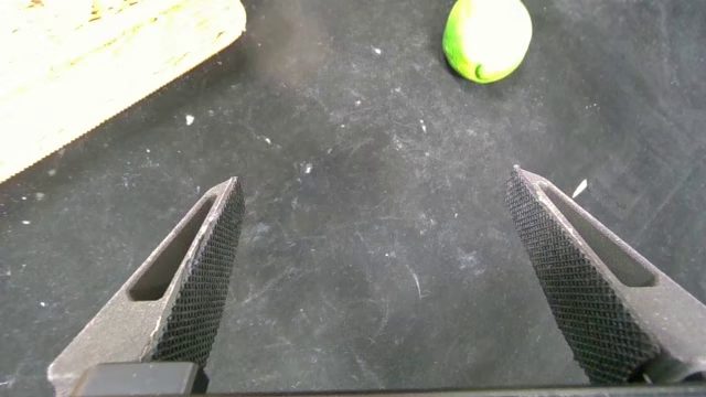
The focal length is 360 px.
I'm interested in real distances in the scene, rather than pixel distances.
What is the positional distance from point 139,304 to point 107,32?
0.594 feet

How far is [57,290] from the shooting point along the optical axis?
21.1 centimetres

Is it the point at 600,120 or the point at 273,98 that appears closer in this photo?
the point at 273,98

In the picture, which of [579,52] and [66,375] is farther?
[579,52]

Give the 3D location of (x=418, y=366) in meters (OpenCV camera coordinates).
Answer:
(0.050, 0.116, 0.242)

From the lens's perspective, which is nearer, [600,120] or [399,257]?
[399,257]

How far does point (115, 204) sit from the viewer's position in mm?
229

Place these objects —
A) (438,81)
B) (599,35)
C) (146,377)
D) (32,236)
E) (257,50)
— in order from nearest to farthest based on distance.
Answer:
(146,377), (32,236), (257,50), (438,81), (599,35)

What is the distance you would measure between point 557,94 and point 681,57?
16.7 centimetres

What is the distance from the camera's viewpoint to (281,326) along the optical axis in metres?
0.232

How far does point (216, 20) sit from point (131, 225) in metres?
0.150

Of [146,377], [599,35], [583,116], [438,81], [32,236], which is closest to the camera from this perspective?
[146,377]

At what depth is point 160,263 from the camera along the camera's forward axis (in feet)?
0.281

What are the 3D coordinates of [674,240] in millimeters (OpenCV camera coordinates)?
(289, 39, 310)

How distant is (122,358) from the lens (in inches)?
2.48

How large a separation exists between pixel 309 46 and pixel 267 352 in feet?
0.748

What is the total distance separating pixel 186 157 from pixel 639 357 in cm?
25.0

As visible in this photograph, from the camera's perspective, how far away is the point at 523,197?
108 mm

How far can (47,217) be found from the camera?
220 mm

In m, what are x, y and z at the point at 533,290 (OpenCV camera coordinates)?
(0.144, 0.072, 0.272)

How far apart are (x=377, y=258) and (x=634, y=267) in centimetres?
18.5

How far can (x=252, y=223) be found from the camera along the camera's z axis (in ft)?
0.800

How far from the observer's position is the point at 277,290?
23.7 cm
